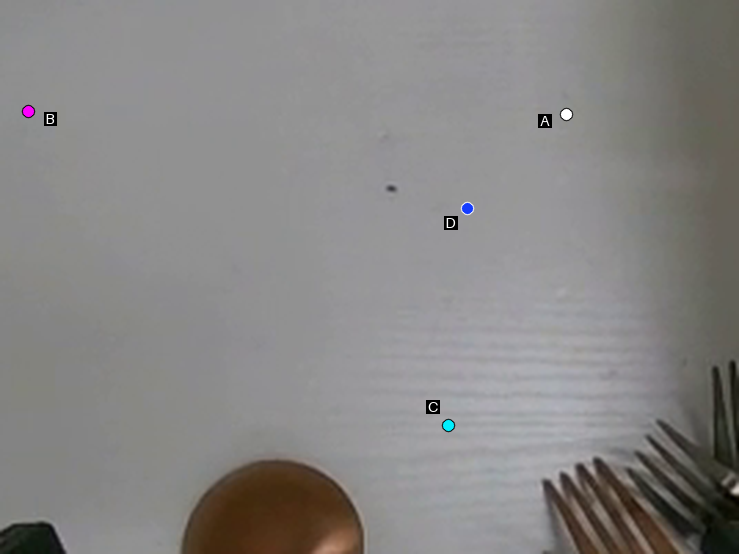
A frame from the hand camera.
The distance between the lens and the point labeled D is 33.5 centimetres.
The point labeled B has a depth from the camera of 32.9 centimetres.
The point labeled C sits 31.3 centimetres from the camera.
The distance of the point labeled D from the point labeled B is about 13.2 centimetres.
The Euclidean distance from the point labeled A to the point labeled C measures 10.8 centimetres.
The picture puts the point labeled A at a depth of 34.9 centimetres.
